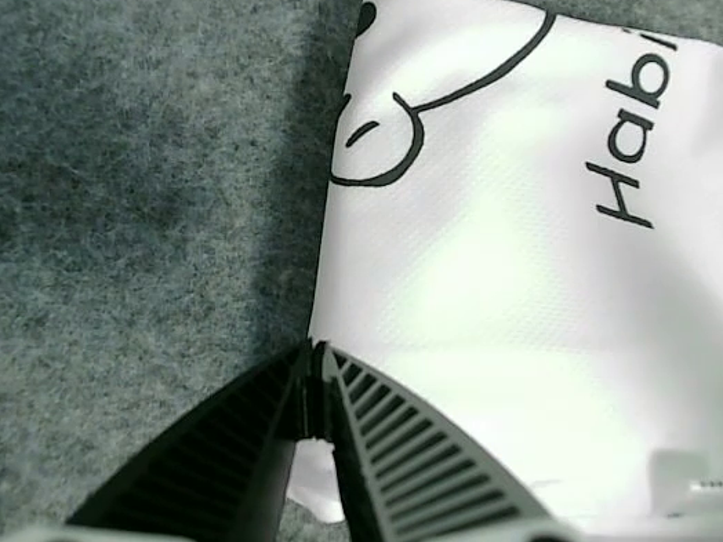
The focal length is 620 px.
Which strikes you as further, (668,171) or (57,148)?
(668,171)

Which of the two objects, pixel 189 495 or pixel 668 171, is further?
pixel 668 171

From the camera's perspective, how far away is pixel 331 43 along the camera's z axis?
0.176 m

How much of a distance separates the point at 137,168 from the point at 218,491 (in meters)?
0.104

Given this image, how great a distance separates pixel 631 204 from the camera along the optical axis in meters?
0.179

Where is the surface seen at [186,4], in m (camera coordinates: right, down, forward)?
(-0.048, -0.073, 0.169)

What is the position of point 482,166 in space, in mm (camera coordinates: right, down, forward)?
(32, -28, 165)

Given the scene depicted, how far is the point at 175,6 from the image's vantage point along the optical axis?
0.168 metres

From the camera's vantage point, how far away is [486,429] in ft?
0.524

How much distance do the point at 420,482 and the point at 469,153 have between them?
9.9 cm

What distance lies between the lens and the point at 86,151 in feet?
0.535

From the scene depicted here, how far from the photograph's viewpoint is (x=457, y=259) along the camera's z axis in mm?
162

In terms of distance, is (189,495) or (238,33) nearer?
(189,495)

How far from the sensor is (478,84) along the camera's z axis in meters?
0.167

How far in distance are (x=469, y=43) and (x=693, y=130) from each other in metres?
0.074

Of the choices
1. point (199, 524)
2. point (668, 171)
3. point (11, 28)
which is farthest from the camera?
point (668, 171)

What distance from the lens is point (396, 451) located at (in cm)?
9.6

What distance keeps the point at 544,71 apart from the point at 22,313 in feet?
0.501

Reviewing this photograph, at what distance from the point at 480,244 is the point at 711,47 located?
0.098 m

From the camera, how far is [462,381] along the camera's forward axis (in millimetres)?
159

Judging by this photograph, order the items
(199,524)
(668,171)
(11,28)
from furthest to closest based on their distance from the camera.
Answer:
1. (668,171)
2. (11,28)
3. (199,524)

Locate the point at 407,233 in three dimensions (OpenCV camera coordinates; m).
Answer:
(0.012, -0.010, 0.161)
